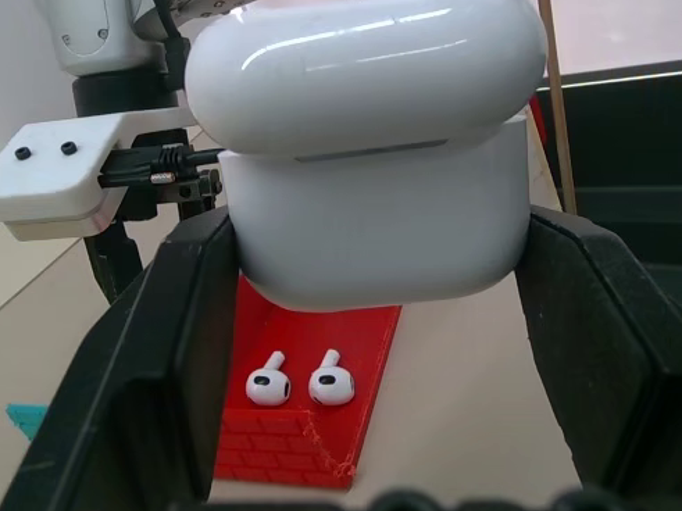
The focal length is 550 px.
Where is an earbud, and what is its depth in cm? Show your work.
Pixel: (329, 381)
Opposite edges: (311, 377), (352, 377)
Apparent size = 352 − 311 = 41 px
Physical size ≈ 1.6 cm
Distance from the camera = focal length × physical size ÷ apparent size = 550 × 1.6 ÷ 41 = 21.5 cm
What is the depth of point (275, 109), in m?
0.073
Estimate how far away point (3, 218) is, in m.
0.177
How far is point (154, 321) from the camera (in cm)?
6.5
